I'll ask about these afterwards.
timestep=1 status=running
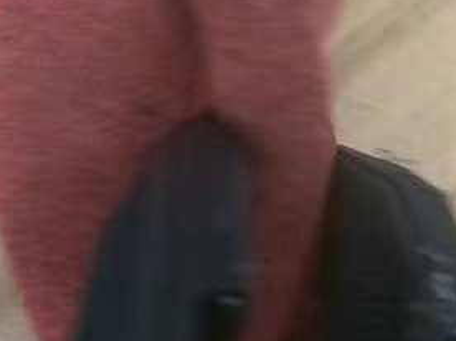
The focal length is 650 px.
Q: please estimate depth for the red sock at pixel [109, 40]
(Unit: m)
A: 0.094 m.
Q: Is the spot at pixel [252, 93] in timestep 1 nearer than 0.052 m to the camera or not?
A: Nope.
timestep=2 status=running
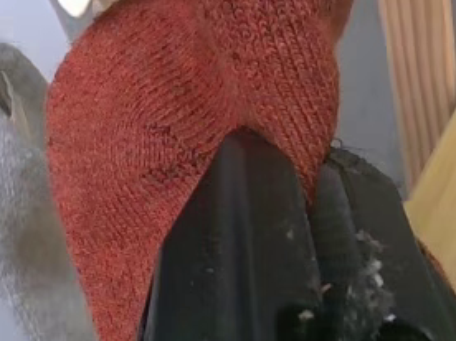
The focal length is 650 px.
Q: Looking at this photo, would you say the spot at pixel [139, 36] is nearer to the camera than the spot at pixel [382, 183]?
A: Nope.
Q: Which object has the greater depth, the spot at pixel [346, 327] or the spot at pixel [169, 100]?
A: The spot at pixel [169, 100].
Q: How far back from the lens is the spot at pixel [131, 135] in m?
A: 0.118 m.
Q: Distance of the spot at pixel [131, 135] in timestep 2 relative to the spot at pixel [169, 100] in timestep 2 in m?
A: 0.010 m.
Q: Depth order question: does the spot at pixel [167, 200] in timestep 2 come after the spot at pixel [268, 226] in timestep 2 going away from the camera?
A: Yep.
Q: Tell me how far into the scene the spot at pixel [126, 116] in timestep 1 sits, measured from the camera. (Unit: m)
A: 0.091 m.
